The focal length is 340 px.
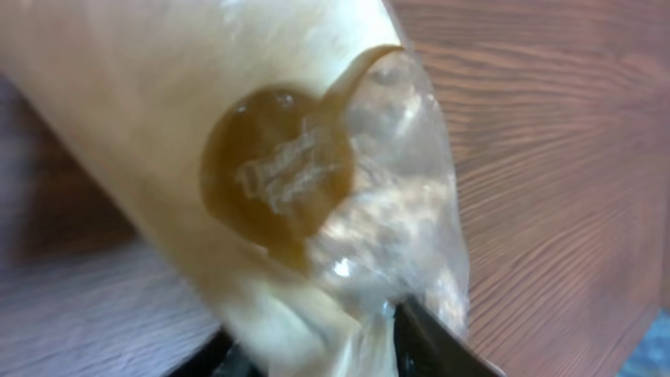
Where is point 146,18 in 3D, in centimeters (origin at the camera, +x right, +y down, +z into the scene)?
(-6.1, -5.5, 11.0)

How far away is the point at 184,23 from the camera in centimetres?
11.6

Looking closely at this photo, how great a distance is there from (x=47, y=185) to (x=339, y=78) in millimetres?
115

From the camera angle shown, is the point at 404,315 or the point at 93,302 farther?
the point at 93,302

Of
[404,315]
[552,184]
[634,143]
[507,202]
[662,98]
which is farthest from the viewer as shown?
[662,98]

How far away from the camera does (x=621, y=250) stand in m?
0.44

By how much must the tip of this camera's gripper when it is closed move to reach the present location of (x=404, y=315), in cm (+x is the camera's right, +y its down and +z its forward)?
(1.7, -0.4, -1.4)

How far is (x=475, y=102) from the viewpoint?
0.24 m

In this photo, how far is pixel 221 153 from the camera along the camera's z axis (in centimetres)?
12.7

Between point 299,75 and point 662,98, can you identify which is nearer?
point 299,75

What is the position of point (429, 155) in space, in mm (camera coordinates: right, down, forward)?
(55, -17, 189)

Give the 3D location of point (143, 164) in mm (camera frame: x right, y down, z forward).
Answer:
(-64, -7, 115)

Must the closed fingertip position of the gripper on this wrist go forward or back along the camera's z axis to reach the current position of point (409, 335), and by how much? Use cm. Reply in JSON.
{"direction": "back", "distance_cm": 2.0}

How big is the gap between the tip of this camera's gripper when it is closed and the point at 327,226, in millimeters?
43

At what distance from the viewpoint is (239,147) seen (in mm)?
129

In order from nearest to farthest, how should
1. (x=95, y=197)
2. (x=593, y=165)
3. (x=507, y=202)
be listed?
(x=95, y=197) < (x=507, y=202) < (x=593, y=165)

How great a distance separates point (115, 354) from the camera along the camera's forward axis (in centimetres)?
12.0

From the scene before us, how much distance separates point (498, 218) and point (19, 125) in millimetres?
287

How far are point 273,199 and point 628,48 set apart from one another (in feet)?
1.63

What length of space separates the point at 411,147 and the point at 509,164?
0.460 ft

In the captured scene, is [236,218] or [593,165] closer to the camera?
[236,218]

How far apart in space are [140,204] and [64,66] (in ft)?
0.15

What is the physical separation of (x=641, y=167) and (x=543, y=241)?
0.907 feet

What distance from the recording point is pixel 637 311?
0.50m

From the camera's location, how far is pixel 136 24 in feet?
0.36

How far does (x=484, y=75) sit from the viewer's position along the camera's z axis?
0.24 m

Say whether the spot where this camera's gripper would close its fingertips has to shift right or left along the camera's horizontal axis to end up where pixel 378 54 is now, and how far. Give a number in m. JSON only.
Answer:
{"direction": "right", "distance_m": 0.023}
